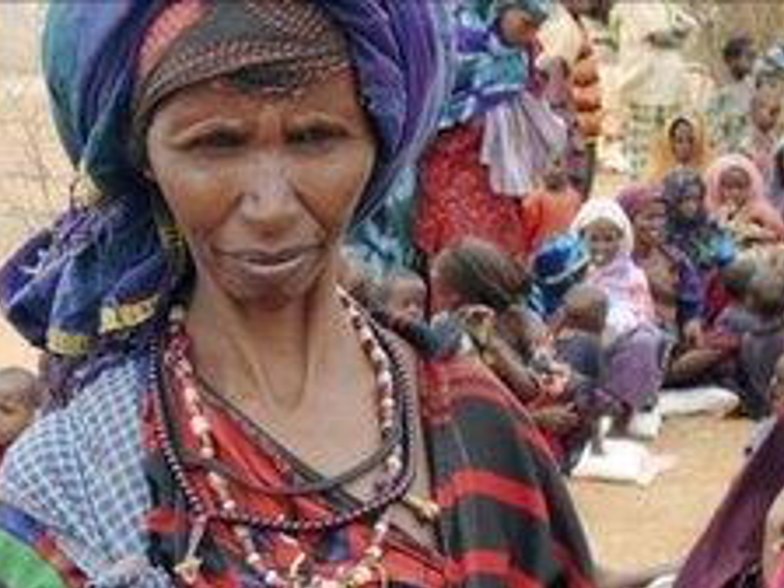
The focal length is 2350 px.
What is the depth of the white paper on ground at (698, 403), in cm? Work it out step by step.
Opposite edges: (658, 401), (740, 401)
Real size ≈ 36.1 cm
Apparent size = 740 - 658 = 82 px
Distance from the camera = focal length · real size / apparent size = 2350 · 36.1 / 82 = 1034.6 cm
